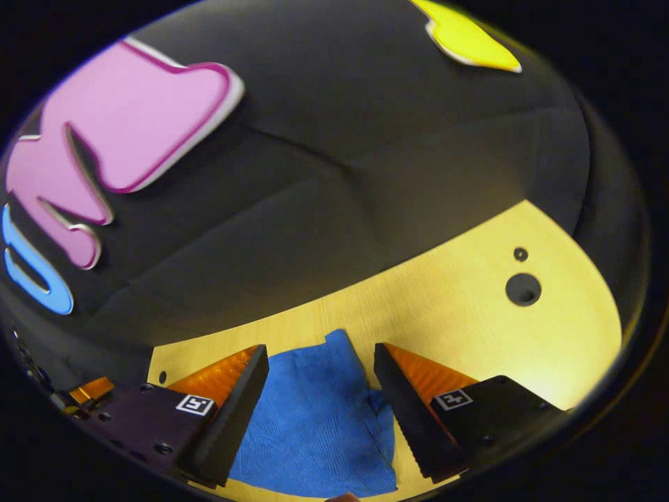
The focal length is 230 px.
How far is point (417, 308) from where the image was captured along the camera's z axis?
302mm

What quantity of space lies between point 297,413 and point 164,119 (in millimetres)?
422

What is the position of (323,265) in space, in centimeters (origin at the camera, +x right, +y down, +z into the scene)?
(-1.6, 2.4, 32.7)

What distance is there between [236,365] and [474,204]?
14.51 inches

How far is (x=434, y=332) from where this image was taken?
263 mm

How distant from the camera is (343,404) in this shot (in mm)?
226

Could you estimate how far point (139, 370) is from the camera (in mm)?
508

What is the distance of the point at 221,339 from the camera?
1.430 feet

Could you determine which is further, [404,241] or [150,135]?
[404,241]

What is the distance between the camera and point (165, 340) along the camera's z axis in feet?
1.603

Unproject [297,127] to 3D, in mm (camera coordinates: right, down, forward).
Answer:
(-28, -119, 161)

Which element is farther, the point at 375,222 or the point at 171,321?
the point at 171,321

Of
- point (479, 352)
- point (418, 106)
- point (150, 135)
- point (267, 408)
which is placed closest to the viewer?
point (150, 135)

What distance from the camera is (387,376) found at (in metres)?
0.111

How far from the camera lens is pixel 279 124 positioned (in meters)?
0.154

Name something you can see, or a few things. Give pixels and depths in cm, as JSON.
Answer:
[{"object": "garment", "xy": [313, 418], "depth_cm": 22.1}]

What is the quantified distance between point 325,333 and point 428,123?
0.358m

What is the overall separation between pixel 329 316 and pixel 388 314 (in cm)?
10.4
